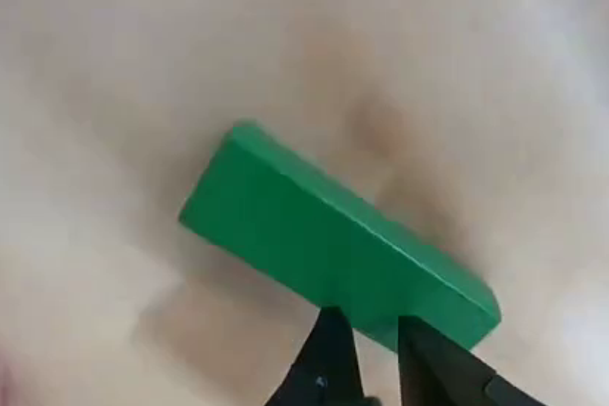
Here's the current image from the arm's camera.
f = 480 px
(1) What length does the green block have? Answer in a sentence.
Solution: I'd say 2.8 inches.
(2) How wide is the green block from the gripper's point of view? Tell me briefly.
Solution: Roughly 1.0 inches.
